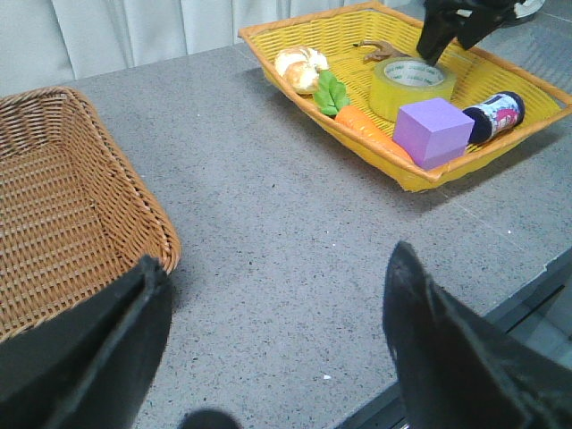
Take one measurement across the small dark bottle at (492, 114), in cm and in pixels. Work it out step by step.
Actual size ≈ 4.2 cm
Edges: (485, 100), (500, 131)
Size in the image = √((500 - 485)² + (131 - 100)²) = 34 px
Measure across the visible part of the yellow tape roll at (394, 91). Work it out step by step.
Actual size ≈ 10.3 cm
Edges: (372, 84), (450, 97)
Size in the image = √((450 - 372)² + (97 - 84)²) = 79 px
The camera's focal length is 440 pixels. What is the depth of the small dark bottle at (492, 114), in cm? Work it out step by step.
Depth = focal length × actual size / size in the image = 440 × 4.2 / 34 = 54.4 cm
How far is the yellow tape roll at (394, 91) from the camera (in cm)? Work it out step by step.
Depth = focal length × actual size / size in the image = 440 × 10.3 / 79 = 57.4 cm
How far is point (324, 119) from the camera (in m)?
0.497
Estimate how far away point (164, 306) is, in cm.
10.0
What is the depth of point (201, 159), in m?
0.540
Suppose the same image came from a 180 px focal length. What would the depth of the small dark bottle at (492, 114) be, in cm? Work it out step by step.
Depth = focal length × actual size / size in the image = 180 × 4.2 / 34 = 22.2 cm
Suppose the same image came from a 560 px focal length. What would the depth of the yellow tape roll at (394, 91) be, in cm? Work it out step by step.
Depth = focal length × actual size / size in the image = 560 × 10.3 / 79 = 73.0 cm
